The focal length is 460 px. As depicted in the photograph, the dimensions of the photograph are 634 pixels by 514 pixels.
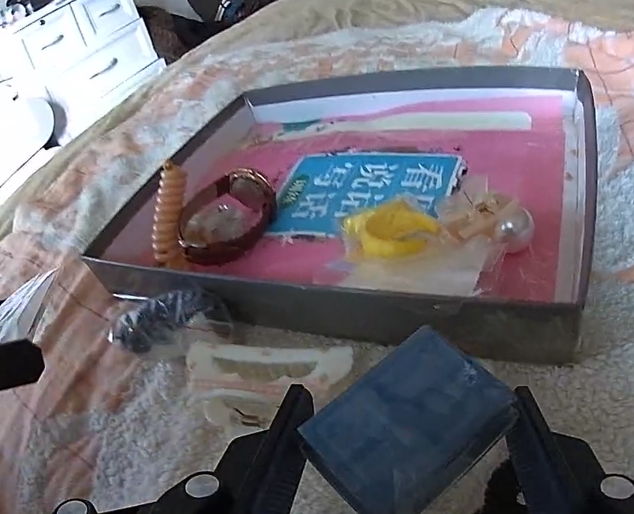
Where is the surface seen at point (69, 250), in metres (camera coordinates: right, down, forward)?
(-0.227, -0.009, 0.375)

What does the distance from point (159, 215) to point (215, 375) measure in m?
0.136

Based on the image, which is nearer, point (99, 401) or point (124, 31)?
point (99, 401)

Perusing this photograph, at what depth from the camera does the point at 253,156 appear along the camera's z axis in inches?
15.15

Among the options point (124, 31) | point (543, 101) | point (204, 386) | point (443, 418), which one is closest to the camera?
point (443, 418)

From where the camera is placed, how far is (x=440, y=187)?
0.893 feet

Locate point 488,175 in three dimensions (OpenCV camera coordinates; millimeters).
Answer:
(104, -52, 269)

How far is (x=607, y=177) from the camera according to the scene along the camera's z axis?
232mm

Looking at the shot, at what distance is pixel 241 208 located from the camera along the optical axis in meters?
0.306

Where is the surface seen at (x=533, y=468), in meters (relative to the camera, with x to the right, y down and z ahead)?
(0.043, 0.044, 0.080)

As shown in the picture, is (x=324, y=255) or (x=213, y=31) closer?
(x=324, y=255)

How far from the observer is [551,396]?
0.507 feet

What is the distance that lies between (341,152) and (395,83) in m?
0.081

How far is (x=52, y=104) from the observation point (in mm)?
1316

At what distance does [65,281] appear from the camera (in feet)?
1.119

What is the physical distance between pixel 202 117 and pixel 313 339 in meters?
0.398

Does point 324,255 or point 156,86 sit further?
point 156,86

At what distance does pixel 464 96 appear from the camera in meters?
0.333

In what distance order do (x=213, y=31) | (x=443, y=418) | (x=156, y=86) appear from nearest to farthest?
(x=443, y=418) < (x=156, y=86) < (x=213, y=31)

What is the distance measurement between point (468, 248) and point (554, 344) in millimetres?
62

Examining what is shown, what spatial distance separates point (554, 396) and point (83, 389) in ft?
0.832

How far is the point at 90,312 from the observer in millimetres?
302

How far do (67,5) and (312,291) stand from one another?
1.667 meters
